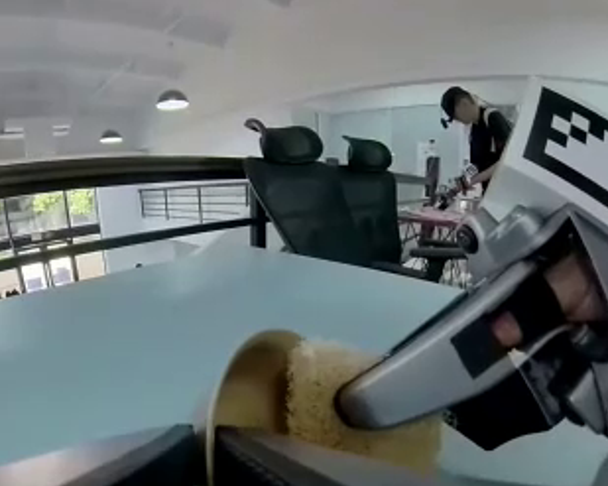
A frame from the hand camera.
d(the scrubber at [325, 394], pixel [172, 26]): 5.43 m
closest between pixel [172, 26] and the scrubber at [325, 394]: The scrubber at [325, 394]
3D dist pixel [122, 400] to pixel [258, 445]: 0.19 m
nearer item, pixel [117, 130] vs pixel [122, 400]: Pixel [122, 400]
